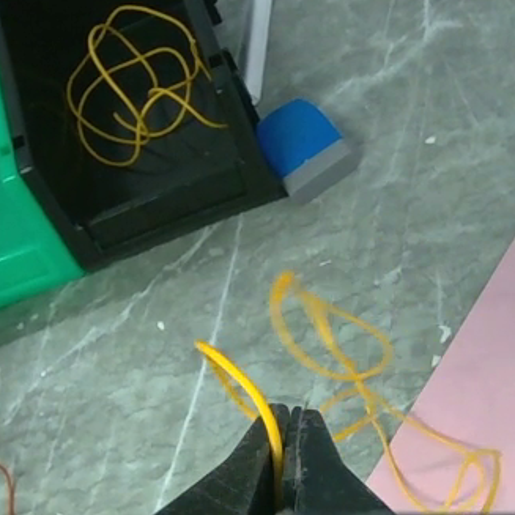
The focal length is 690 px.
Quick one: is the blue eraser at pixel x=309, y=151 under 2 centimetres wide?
No.
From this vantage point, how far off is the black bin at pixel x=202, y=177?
36.9 centimetres.
